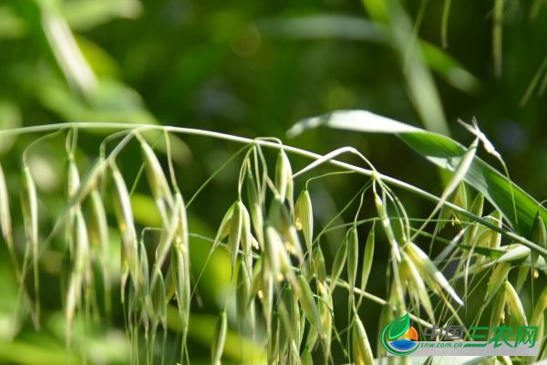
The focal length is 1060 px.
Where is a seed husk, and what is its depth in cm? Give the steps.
Pixel: (30, 223)
Edge pixels: (25, 164), (37, 312)
Span in pixels = sqrt((37 - 25)**2 + (312 - 164)**2) = 148 px
Actual span ~ 4.3 cm
Distance from the camera = focal length * actual span / span in pixels = 1060 * 4.3 / 148 = 30.8 cm
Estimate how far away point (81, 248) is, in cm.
29.0
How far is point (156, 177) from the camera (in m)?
0.291
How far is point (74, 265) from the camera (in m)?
0.291
